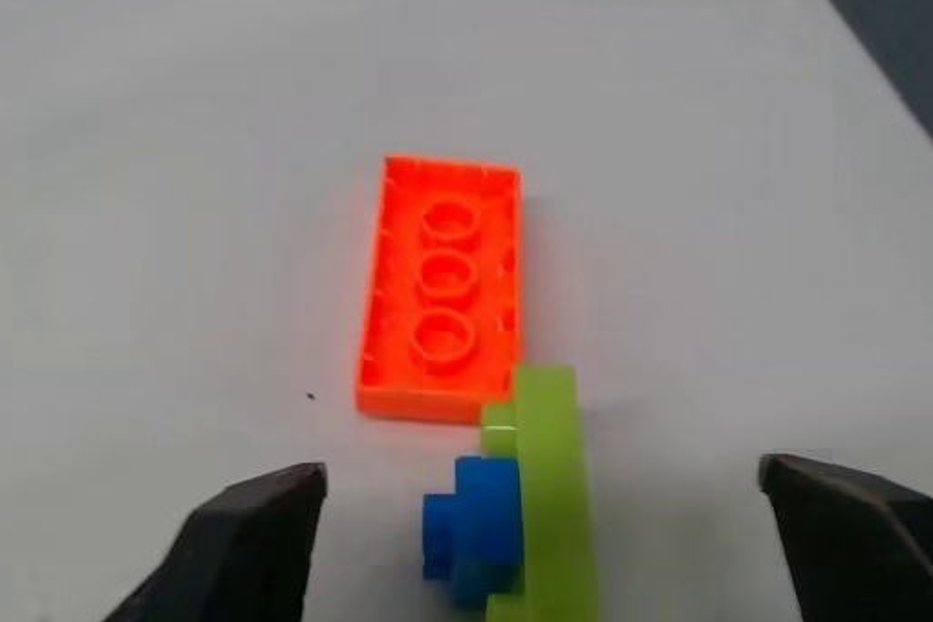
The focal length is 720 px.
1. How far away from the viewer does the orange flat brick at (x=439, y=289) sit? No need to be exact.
about 15 cm
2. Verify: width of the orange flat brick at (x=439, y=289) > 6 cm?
no
